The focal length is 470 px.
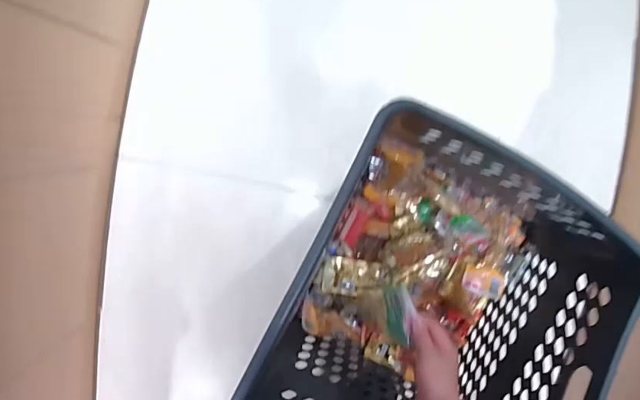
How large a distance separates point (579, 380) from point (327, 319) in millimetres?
470

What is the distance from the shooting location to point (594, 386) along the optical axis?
443 millimetres

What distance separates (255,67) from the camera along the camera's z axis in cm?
94.3

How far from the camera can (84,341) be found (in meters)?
0.96

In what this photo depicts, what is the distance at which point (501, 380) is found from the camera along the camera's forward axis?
2.124ft

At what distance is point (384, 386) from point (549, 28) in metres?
0.83

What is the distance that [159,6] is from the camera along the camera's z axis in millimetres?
953

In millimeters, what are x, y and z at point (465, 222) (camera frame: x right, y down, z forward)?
(247, 31, 775)

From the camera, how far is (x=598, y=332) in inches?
19.34

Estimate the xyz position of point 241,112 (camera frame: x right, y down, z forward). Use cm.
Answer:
(-15.6, -18.2, 95.0)

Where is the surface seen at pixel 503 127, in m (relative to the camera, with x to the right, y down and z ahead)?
(0.391, -0.167, 0.951)

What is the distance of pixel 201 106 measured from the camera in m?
0.96

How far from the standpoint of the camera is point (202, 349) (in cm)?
98.8

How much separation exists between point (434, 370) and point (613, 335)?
22.7 cm

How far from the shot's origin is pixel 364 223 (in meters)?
0.84
